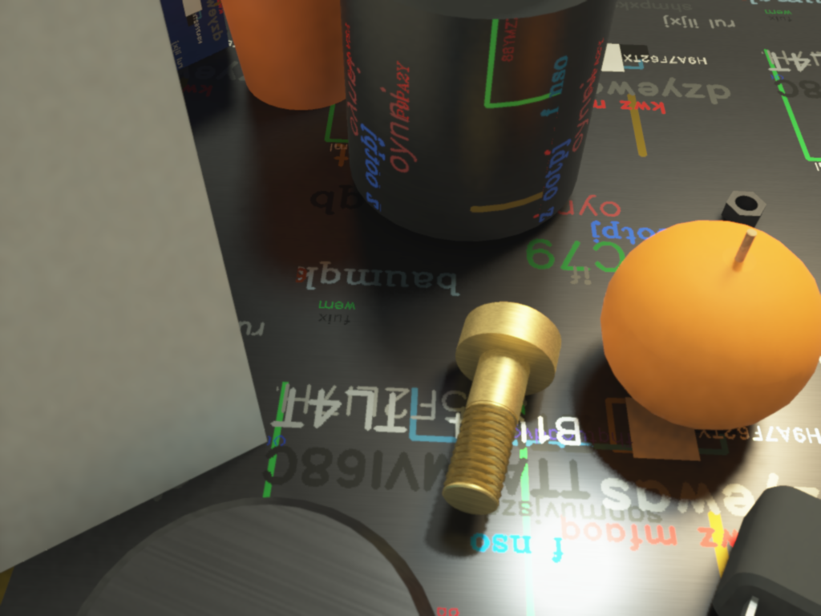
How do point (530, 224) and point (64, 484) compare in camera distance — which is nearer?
point (64, 484)

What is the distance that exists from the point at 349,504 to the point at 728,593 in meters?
0.102

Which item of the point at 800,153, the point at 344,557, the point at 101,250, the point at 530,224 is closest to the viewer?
the point at 101,250

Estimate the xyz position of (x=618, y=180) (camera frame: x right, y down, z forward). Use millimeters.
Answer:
(81, -50, 323)

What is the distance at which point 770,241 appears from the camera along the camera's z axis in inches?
9.00

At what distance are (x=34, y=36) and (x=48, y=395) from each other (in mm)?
87

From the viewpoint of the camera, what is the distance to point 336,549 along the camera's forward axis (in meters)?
0.191

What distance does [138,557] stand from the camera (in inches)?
7.46

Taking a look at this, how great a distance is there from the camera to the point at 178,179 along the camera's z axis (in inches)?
6.45

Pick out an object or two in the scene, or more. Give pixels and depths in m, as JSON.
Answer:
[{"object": "bolt", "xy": [495, 399], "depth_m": 0.232}]

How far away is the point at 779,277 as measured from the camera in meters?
0.219

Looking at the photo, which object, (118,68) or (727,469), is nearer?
(118,68)

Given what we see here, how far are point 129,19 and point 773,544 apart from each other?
18.1cm

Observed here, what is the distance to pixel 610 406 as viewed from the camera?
0.258 m

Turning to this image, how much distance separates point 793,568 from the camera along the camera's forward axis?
0.195m

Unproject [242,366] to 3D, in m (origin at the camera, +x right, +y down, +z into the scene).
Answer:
(-0.044, 0.015, 0.217)

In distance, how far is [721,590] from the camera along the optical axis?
8.20 inches

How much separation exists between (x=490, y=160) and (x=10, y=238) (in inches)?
6.05
